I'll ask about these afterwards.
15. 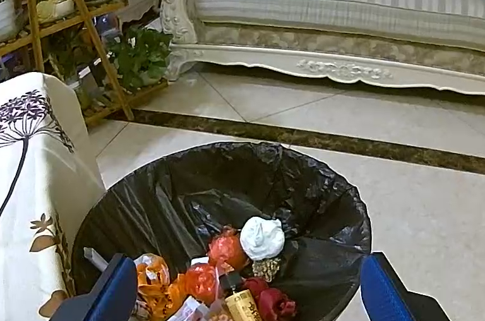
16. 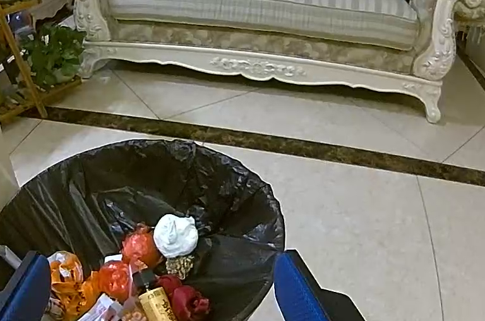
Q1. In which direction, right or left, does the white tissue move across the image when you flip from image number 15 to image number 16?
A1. Left

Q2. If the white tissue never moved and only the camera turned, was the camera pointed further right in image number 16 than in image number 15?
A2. Yes

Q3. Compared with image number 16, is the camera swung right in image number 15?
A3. No

